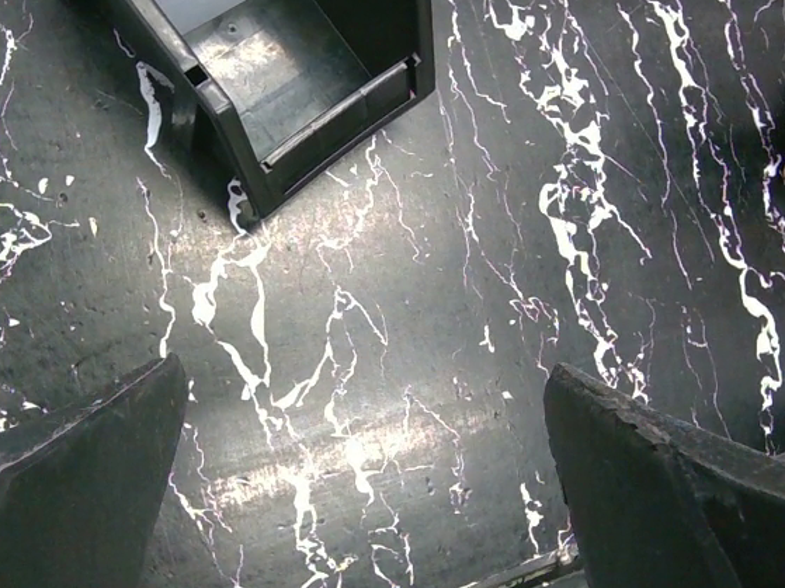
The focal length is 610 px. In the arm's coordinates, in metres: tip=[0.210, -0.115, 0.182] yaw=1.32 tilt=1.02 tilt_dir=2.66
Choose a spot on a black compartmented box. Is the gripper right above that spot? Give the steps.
Black compartmented box: pixel (287, 42)
Spot straight below the gripper: (250, 364)
Error right in the picture ~ 0.015 m
Error up in the picture ~ 0.172 m
Picture right, in the arm's axes = (cos(yaw), sin(yaw)) = (cos(1.32), sin(1.32)) = (0.248, 0.969)
Picture up, in the arm's axes = (-sin(yaw), cos(yaw)) = (-0.969, 0.248)
Move = error right * picture right + error up * picture up = 0.015 * (0.248, 0.969) + 0.172 * (-0.969, 0.248) = (-0.163, 0.057) m
Target = tip + move = (0.210, -0.115) + (-0.163, 0.057) = (0.047, -0.058) m
Length of the move = sqrt((-0.163)**2 + 0.057**2) = 0.173 m
Lined up (within 0.02 m)? 0.173 >= 0.02, so no
